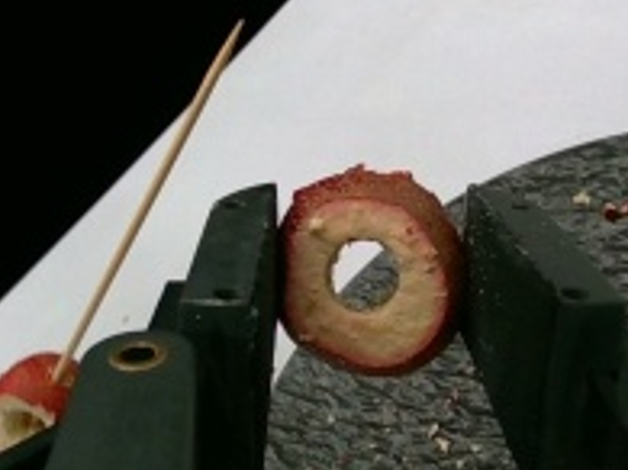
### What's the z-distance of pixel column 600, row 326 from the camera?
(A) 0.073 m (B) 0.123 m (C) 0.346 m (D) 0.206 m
A

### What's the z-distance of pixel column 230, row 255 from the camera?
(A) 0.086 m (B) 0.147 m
A

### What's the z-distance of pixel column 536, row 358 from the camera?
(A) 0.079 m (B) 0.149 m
A

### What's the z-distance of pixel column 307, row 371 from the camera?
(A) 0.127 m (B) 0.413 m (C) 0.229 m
C

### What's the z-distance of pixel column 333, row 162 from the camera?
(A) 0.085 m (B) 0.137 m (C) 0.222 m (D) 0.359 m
D

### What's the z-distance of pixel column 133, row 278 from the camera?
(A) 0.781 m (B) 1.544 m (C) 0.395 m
C

